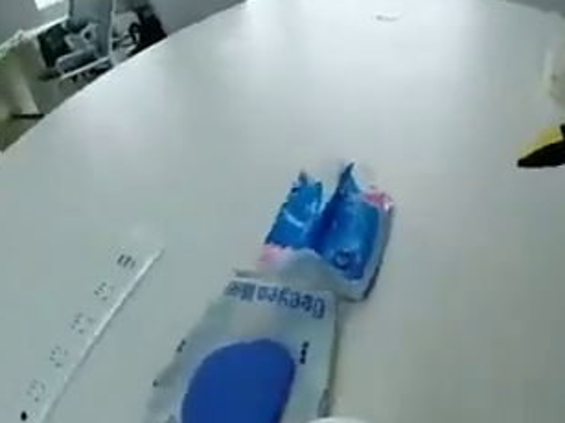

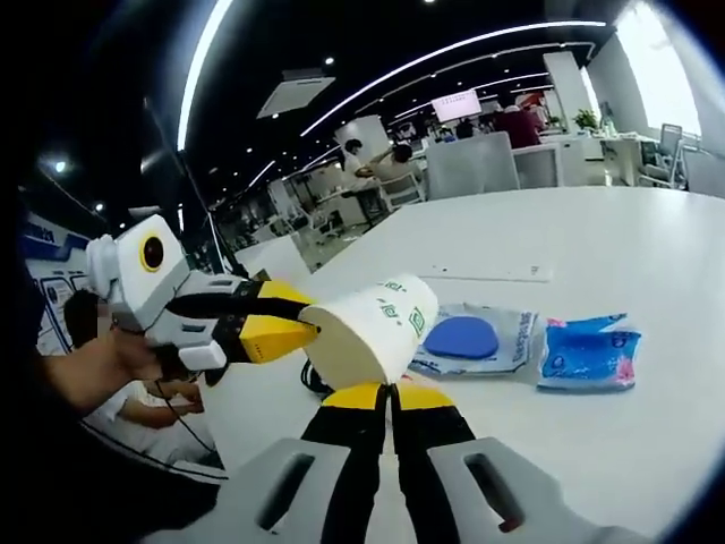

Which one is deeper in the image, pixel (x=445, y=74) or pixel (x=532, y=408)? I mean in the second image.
Pixel (x=445, y=74) is deeper.

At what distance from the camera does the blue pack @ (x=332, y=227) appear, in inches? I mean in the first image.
14.6 inches, roughly.

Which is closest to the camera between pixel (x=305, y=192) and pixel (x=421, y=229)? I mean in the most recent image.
Pixel (x=421, y=229) is nearer.

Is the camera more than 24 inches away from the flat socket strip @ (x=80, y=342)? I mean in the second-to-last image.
No.

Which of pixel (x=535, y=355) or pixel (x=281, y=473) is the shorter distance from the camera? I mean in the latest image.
That's pixel (x=281, y=473).

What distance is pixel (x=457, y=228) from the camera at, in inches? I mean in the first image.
The depth is 14.5 inches.

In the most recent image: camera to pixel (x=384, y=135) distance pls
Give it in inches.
Estimated at 199.2 inches.

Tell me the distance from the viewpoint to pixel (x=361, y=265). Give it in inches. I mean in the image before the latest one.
About 13.3 inches.

